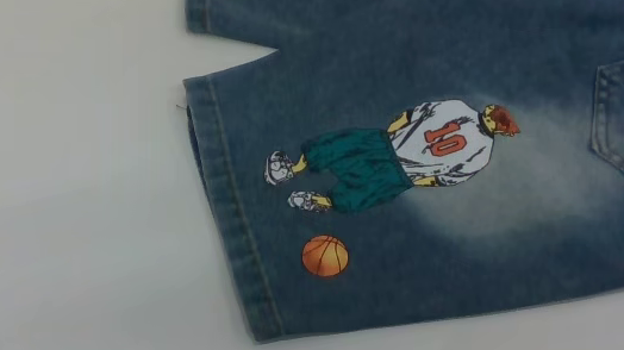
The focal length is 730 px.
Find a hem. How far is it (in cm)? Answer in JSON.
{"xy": [210, 141], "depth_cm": 47.5}
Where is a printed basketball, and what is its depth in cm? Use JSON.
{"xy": [323, 255], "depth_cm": 42.7}
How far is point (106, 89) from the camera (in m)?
0.52
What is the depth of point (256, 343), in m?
0.41
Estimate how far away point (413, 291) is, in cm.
41.4
